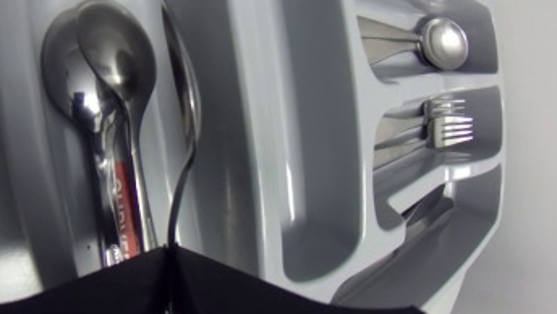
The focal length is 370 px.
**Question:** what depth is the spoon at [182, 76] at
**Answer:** 0.117 metres

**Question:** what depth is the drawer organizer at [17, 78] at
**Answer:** 0.070 metres

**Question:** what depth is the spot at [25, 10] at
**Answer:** 0.069 metres

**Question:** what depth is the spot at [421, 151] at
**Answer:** 0.271 metres

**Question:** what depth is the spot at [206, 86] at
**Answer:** 0.117 metres

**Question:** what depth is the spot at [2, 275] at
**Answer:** 0.093 metres

